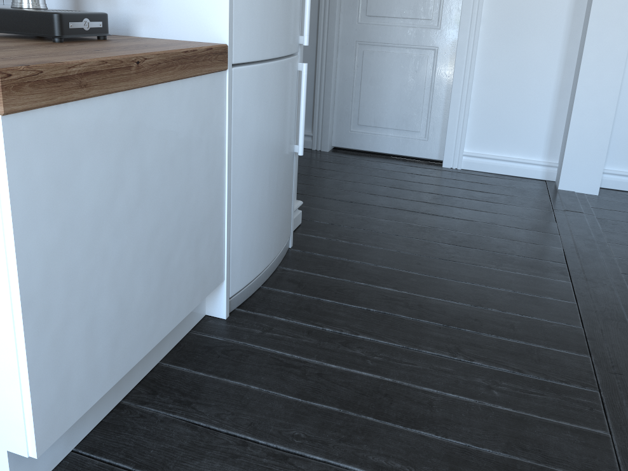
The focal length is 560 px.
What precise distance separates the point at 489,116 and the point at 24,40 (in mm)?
2888

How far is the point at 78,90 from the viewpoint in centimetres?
101

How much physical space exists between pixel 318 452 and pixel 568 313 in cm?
112

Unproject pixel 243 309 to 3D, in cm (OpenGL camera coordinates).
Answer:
(-24, -25, -193)

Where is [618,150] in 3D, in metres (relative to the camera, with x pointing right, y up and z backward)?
(1.85, 0.51, -3.36)

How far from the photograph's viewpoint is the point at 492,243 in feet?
8.41

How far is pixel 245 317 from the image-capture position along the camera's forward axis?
1887 millimetres

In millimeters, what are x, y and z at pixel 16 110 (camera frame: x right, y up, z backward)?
(-477, 200, -885)

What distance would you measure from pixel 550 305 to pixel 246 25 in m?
1.45

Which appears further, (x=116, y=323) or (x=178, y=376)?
(x=178, y=376)

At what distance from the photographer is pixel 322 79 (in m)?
3.73

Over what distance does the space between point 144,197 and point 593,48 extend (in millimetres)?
2778

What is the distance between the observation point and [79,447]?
1.35 m

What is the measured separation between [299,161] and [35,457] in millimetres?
2702

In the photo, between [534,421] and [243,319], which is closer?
[534,421]

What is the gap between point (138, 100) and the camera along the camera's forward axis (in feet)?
3.91

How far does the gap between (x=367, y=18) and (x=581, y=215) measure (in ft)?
5.94

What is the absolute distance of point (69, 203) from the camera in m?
1.06

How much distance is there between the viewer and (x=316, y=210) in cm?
284

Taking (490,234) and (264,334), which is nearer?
(264,334)

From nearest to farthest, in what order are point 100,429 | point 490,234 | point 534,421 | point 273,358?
1. point 100,429
2. point 534,421
3. point 273,358
4. point 490,234

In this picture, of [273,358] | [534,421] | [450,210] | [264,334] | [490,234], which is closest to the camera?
[534,421]

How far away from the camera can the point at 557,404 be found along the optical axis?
1.57m
